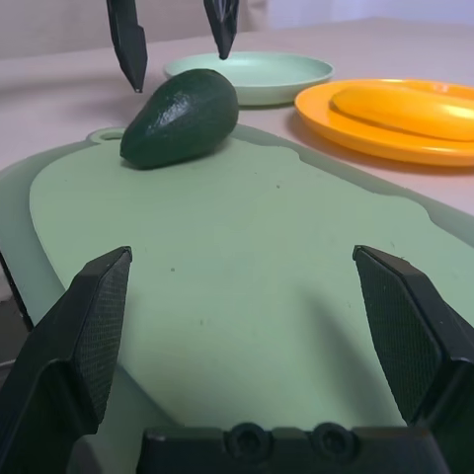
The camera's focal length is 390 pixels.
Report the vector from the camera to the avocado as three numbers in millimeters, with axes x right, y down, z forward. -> (-15, -82, 265)
